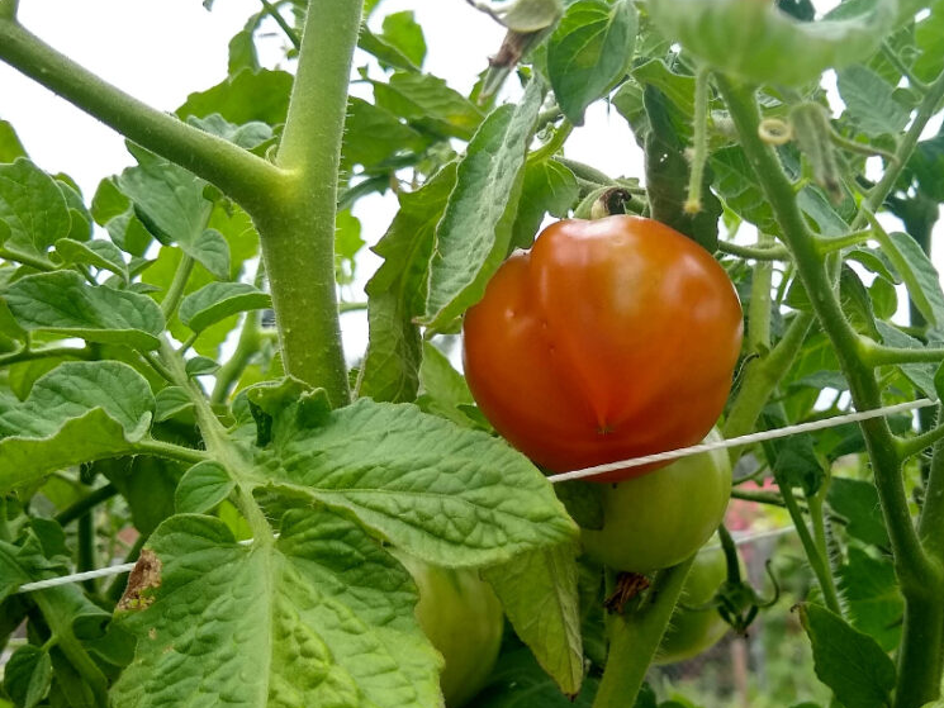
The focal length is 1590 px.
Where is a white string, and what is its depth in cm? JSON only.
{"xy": [631, 465], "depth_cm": 40.1}
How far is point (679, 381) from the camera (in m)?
0.397
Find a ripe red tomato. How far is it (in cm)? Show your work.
Location: (605, 345)
Edges: (470, 390), (734, 297)
Apparent size = sqrt((734 - 470)^2 + (390 - 297)^2) = 280 px
True size ≈ 7.0 cm
Distance from the camera = focal length * true size / apparent size = 1590 * 7.0 / 280 = 39.8 cm
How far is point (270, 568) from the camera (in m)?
0.362
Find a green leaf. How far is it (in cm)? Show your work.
Location: (417, 483)
Edges: (273, 437), (574, 531)
Apparent size = sqrt((574 - 273)^2 + (531 - 437)^2) = 315 px
True size ≈ 7.1 cm
Distance from the camera = focal length * true size / apparent size = 1590 * 7.1 / 315 = 35.8 cm
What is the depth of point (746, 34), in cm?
27.6
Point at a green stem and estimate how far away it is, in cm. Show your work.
Location: (835, 335)
Edges: (717, 76), (926, 581)
Apparent size = sqrt((926 - 717)^2 + (581 - 76)^2) = 547 px
True size ≈ 13.9 cm
Distance from the camera = focal length * true size / apparent size = 1590 * 13.9 / 547 = 40.4 cm
